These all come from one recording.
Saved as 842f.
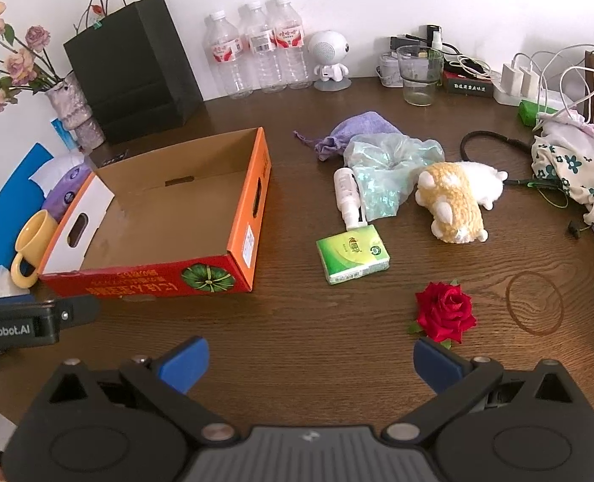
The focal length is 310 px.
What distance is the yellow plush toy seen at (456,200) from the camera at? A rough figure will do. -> The yellow plush toy seen at (456,200) sits about 12 inches away.
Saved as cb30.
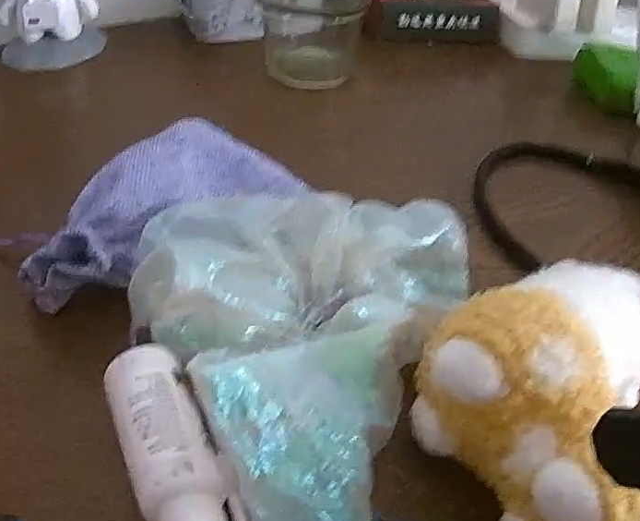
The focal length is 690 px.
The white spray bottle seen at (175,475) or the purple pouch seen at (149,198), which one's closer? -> The white spray bottle is in front.
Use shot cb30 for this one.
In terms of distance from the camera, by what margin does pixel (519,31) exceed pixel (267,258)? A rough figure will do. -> 11 inches.
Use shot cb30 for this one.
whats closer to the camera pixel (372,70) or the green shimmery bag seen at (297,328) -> The green shimmery bag seen at (297,328) is closest.
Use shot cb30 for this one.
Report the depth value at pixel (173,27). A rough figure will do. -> Close to 21 inches.
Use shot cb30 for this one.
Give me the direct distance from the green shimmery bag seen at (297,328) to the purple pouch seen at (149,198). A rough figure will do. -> I'd say 4 inches.
